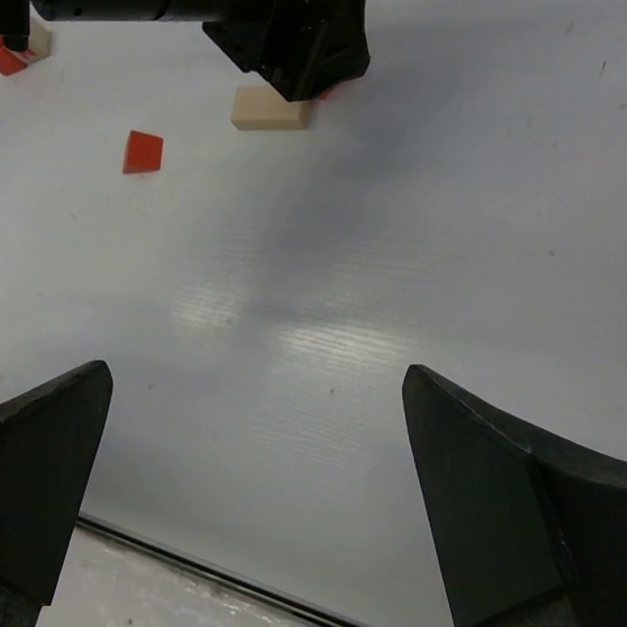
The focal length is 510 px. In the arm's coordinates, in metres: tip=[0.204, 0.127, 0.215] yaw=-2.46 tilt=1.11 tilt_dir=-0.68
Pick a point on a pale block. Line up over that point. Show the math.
Pale block: pixel (260, 110)
Going straight down, the gripper lands at: (388, 396)
Error right in the picture ≈ -0.083 m
Error up in the picture ≈ 0.213 m
Picture right, in the arm's axes = (cos(yaw), sin(yaw)) = (cos(-2.46), sin(-2.46)) = (-0.777, -0.630)
Picture up, in the arm's axes = (-sin(yaw), cos(yaw)) = (0.630, -0.777)
Move = error right × picture right + error up × picture up = -0.083 × (-0.777, -0.630) + 0.213 × (0.630, -0.777) = (0.199, -0.113) m
New position = tip + move = (0.204, 0.127) + (0.199, -0.113) = (0.403, 0.014) m
Length of the move = √(0.199² + (-0.113)²) = 0.229 m
Lined up to begin with (within 0.02 m)? 0.229 ≥ 0.02, so no
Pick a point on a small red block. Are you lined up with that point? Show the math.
Small red block: pixel (145, 146)
Going straight down, the gripper lands at: (388, 396)
Error right in the picture ≈ -0.193 m
Error up in the picture ≈ 0.210 m
Picture right, in the arm's axes = (cos(yaw), sin(yaw)) = (cos(-2.46), sin(-2.46)) = (-0.777, -0.630)
Picture up, in the arm's axes = (-sin(yaw), cos(yaw)) = (0.630, -0.777)
Move = error right × picture right + error up × picture up = -0.193 × (-0.777, -0.630) + 0.210 × (0.630, -0.777) = (0.282, -0.042) m
New position = tip + move = (0.204, 0.127) + (0.282, -0.042) = (0.486, 0.085) m
Length of the move = √(0.282² + (-0.042)²) = 0.285 m
Lined up (within 0.02 m)? 0.285 ≥ 0.02, so no
